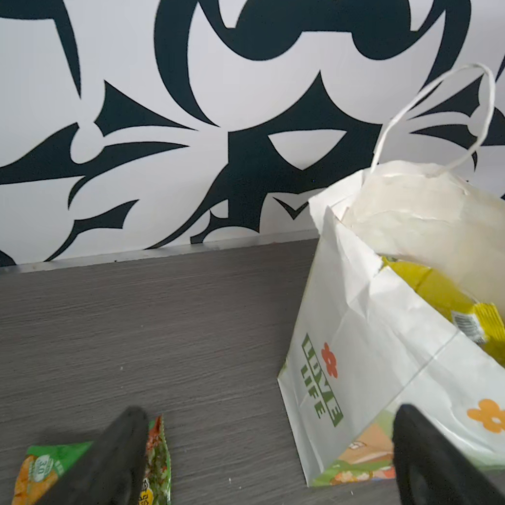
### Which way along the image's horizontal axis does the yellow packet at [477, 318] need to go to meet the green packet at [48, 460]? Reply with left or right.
Left.

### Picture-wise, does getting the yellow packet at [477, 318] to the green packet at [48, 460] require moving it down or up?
Down.

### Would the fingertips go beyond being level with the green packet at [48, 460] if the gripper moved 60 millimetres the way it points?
No.

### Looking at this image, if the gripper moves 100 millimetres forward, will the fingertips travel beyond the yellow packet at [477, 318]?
No.

